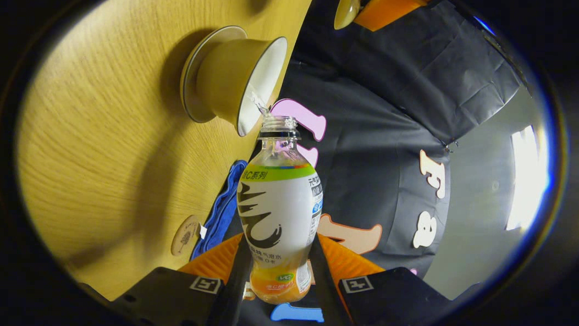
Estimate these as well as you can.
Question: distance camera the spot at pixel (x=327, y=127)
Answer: 81.4 cm

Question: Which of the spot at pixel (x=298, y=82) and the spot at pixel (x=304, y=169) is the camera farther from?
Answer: the spot at pixel (x=298, y=82)

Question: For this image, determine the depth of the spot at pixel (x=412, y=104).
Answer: 87.6 cm

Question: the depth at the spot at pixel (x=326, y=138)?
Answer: 79.7 cm

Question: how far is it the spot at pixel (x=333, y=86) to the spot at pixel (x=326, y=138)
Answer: 35.5 cm

